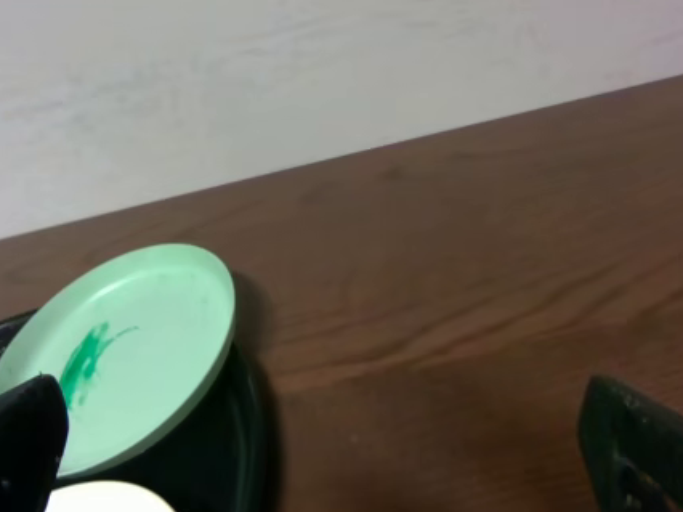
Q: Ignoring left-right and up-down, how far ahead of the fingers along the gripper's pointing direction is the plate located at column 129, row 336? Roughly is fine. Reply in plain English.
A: Ignoring sideways offset, the plate located at column 129, row 336 is ahead of the fingertips along the tool axis by 236 mm.
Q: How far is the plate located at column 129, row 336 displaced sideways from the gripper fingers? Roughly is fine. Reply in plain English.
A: Compared with the fingertips, the plate located at column 129, row 336 sits off to the side by 135 mm left.
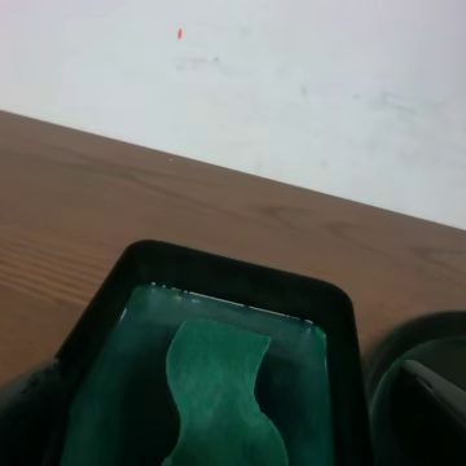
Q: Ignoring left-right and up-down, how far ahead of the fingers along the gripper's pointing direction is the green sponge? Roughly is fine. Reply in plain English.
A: Ignoring sideways offset, the green sponge is ahead of the fingertips along the tool axis by 88 mm.
